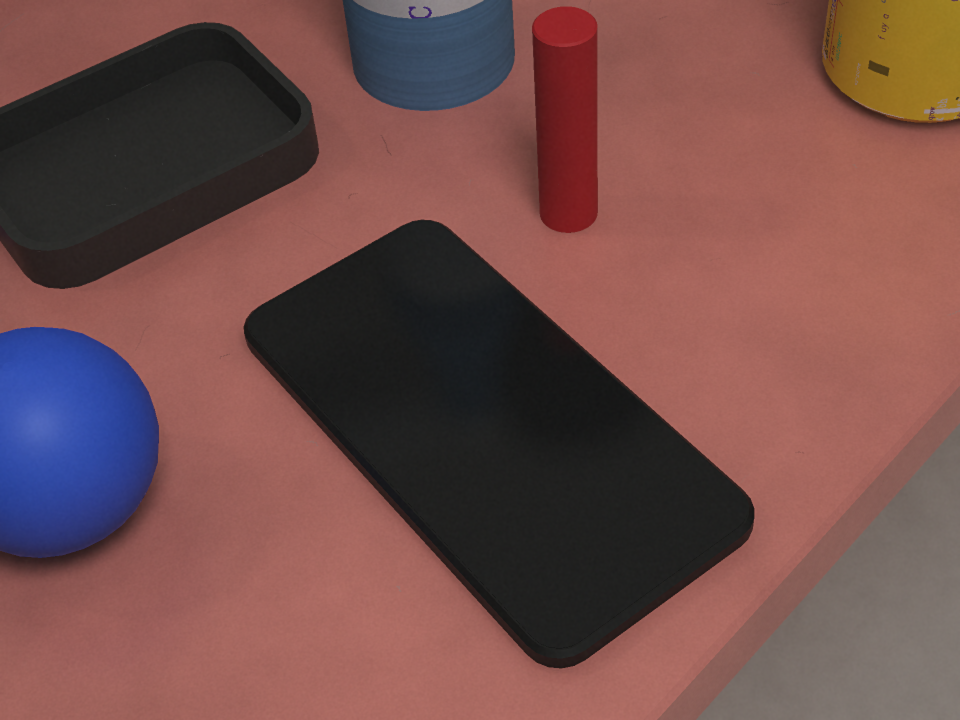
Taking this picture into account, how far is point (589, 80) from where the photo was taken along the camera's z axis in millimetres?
451

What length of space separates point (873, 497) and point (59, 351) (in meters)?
0.23

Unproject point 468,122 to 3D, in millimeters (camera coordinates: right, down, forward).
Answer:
(-4, -84, 534)

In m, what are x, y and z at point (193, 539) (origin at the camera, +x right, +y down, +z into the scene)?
(-0.080, 0.050, 0.424)

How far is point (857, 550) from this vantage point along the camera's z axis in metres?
1.28

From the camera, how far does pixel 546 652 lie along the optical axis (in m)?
0.39

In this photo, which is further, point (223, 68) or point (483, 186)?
point (223, 68)

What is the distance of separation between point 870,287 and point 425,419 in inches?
5.78

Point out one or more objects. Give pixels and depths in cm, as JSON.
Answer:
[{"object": "tray", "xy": [146, 152], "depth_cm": 52.9}, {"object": "cylinder", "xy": [566, 117], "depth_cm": 45.8}]

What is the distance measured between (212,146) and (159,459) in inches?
5.29

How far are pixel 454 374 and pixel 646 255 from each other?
8.1cm

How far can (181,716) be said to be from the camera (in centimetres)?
38.8

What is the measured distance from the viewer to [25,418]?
380mm

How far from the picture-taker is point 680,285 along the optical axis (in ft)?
1.56

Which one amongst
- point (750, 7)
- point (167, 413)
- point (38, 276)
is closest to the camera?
point (167, 413)

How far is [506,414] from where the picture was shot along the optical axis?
43.6cm

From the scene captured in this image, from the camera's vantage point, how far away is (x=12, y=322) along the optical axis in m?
0.48

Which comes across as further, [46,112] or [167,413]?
[46,112]
